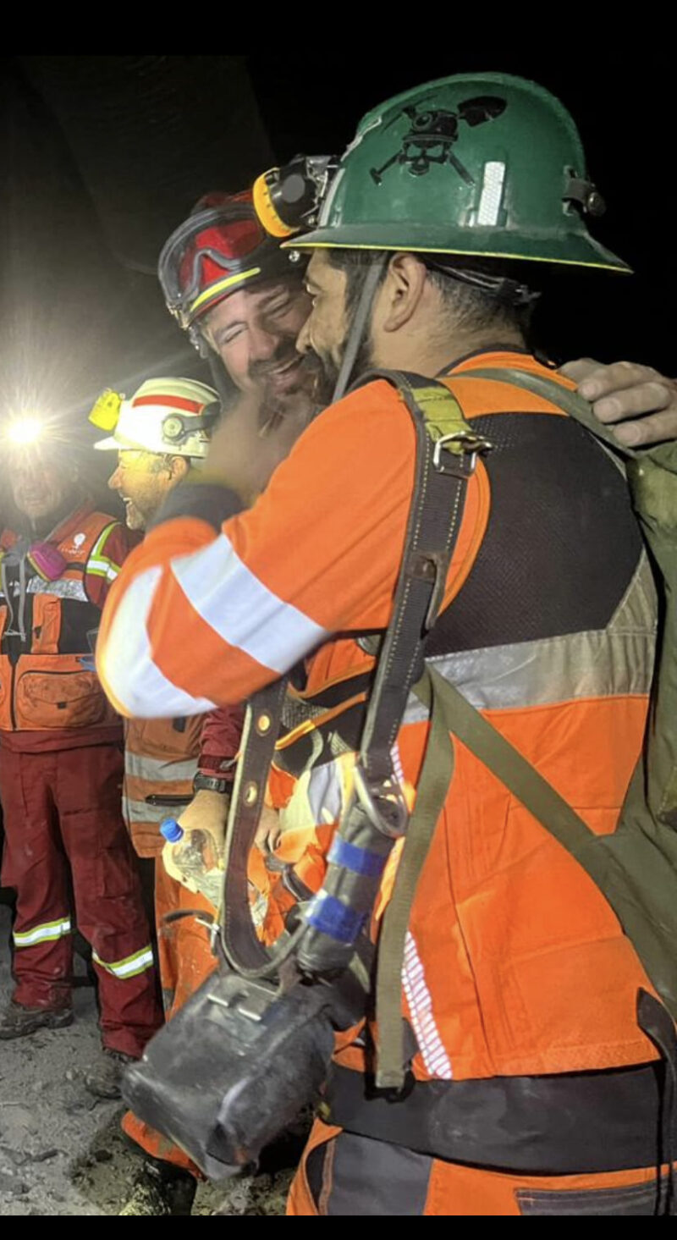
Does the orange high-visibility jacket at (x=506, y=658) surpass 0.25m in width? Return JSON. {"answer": true}
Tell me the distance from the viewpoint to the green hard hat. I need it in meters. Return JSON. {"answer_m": 1.30}
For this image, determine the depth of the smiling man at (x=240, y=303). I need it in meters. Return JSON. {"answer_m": 1.95}
